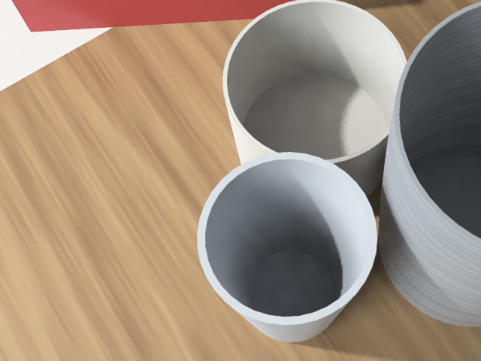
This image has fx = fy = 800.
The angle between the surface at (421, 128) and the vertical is 3°.
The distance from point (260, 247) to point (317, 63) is 4 in.
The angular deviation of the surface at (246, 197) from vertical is 6°.
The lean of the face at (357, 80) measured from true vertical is 2°.
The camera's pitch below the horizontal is 69°.
